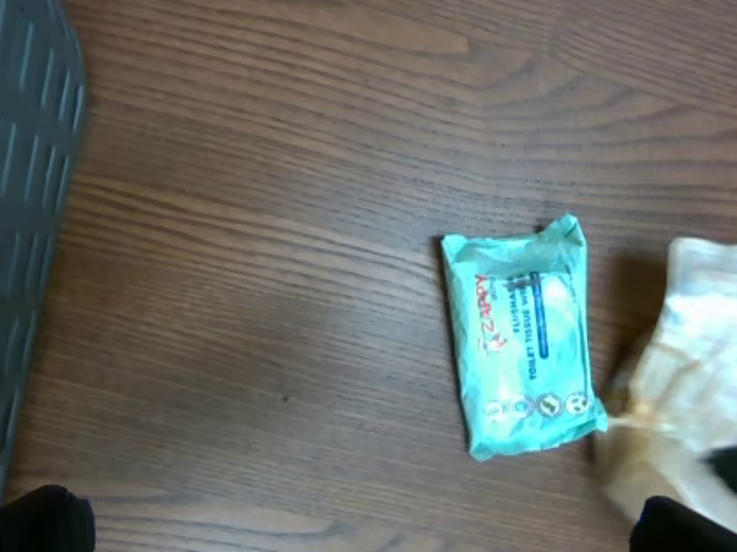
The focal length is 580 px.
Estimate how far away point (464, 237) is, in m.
0.327
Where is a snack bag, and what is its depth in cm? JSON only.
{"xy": [725, 381], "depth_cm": 31.6}
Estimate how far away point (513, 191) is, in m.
0.328
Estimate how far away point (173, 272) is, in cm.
31.2
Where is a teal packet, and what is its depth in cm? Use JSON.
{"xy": [517, 276], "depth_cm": 31.0}
